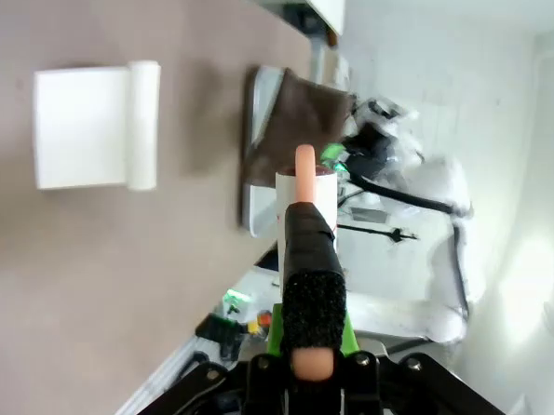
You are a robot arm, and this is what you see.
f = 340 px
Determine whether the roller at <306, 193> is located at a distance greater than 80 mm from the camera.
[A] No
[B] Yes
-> B
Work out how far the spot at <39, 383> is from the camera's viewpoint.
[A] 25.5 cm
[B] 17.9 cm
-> A
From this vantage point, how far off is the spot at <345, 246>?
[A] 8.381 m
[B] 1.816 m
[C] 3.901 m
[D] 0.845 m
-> C
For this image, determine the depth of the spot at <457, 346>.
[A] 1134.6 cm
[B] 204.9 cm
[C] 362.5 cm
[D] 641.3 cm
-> C
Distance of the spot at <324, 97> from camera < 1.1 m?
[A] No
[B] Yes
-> B
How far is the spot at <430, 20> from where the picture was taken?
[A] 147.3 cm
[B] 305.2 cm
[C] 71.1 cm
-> B
